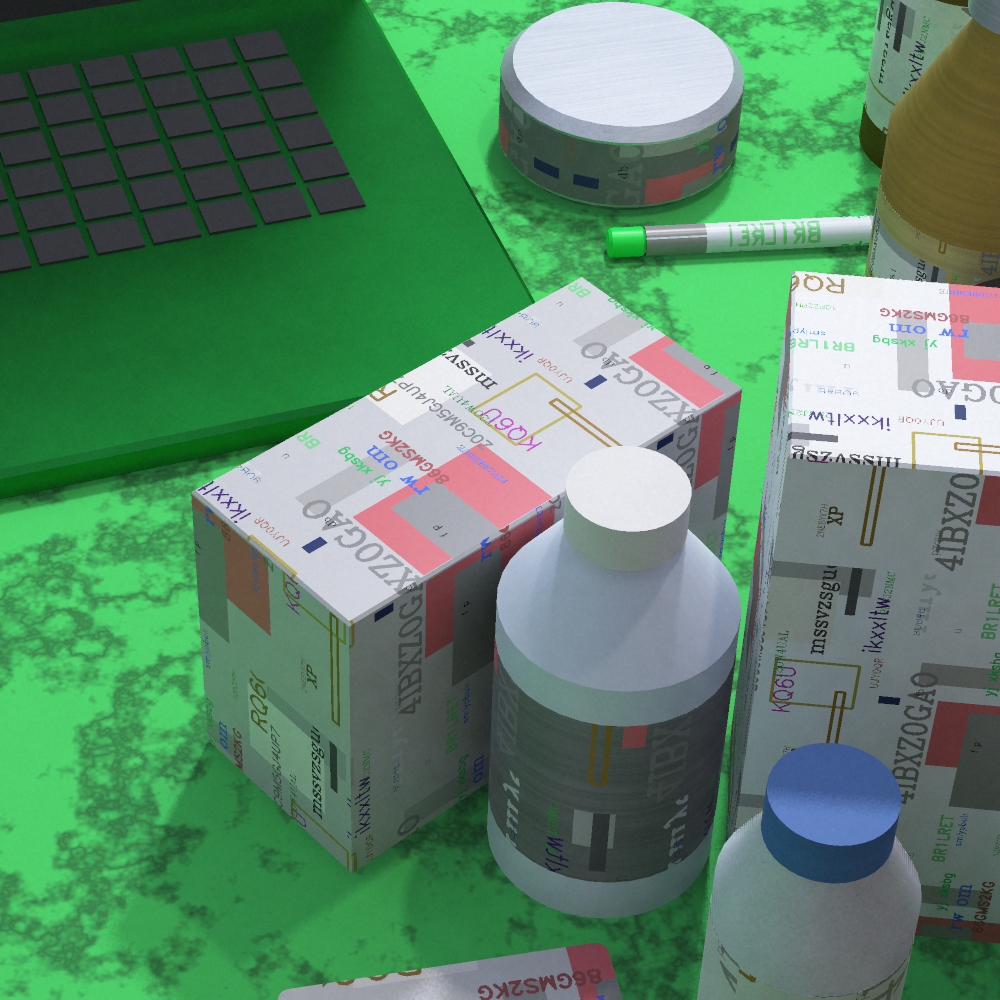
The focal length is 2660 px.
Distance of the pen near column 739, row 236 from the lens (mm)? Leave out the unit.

899

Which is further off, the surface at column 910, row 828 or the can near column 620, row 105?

can near column 620, row 105

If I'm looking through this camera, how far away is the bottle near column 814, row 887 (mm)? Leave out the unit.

591

